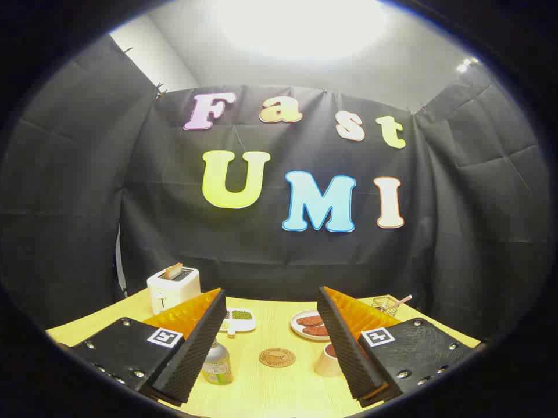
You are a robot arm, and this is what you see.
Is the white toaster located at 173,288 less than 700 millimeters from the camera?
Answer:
yep
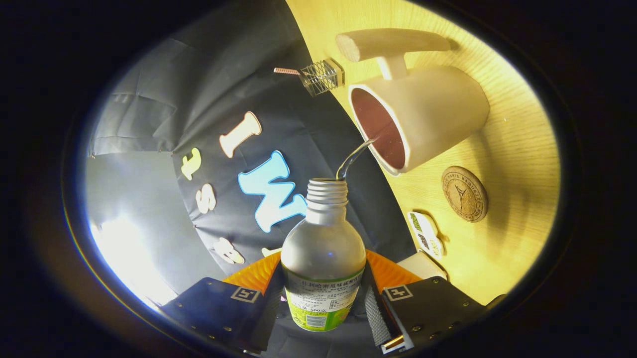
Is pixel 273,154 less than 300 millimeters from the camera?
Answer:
nope
